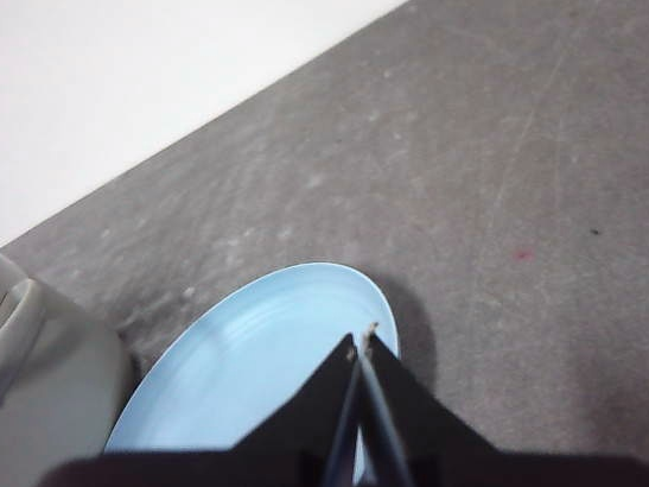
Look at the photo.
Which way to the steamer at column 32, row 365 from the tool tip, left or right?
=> It's left for the steamer at column 32, row 365.
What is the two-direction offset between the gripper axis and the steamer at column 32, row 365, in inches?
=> The sideways and vertical offset from the gripper's axis to the steamer at column 32, row 365 is 7.1 inches left and 3.8 inches down.
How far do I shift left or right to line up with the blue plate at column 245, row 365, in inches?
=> Roughly 2.9 inches left for the blue plate at column 245, row 365.
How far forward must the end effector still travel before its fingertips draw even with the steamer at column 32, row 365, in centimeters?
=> 13.8 centimeters more.
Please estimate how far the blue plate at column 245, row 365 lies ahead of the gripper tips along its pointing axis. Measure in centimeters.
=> Still 18.1 centimeters.
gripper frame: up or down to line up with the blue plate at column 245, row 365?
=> To aim directly at the blue plate at column 245, row 365, the end effector must shift, in its own frame, down.
